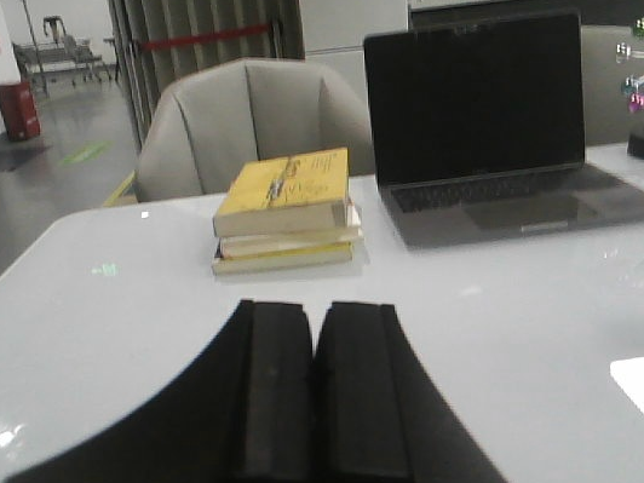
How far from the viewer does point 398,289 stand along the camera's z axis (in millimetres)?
578

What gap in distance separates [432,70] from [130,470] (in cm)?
80.9

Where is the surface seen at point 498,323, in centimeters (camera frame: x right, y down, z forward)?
(14.7, 6.8, 50.4)

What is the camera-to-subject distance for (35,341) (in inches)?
22.05

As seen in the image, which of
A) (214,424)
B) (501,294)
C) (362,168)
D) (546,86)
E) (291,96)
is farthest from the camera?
(291,96)

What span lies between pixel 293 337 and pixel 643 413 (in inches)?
14.39

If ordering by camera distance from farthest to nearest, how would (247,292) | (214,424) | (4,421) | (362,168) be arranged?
1. (362,168)
2. (247,292)
3. (4,421)
4. (214,424)

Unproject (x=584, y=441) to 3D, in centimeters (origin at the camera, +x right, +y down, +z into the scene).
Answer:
(16.0, 12.1, 37.4)

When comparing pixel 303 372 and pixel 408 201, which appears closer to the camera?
pixel 303 372

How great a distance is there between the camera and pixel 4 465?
1.337 ft

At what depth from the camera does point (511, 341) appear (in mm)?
478

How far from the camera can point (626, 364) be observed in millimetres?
437

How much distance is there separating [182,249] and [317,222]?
0.198 m

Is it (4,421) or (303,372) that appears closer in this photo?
(303,372)

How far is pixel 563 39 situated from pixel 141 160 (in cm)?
73.5

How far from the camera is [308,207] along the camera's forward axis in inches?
24.87

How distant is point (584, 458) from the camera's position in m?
0.362

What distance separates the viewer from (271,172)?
77.5 cm

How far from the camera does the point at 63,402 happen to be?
1.534 ft

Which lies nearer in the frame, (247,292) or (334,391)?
(334,391)

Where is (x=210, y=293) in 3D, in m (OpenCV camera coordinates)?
(-0.116, 0.053, 0.615)

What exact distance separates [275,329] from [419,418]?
0.033 m

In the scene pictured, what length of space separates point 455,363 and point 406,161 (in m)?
0.437
